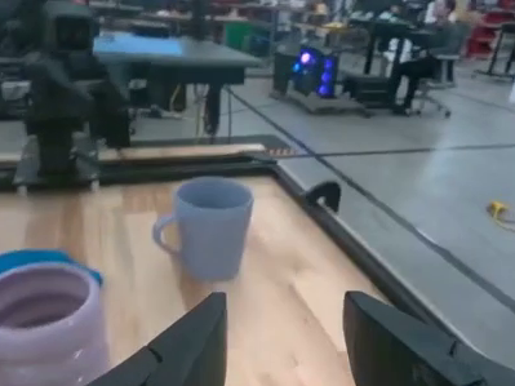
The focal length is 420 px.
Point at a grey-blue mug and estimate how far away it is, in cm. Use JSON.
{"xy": [211, 213], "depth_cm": 43.2}
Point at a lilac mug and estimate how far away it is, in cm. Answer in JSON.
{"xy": [35, 341], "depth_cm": 26.0}
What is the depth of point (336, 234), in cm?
58.9
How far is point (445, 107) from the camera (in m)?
5.095
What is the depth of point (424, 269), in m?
2.189
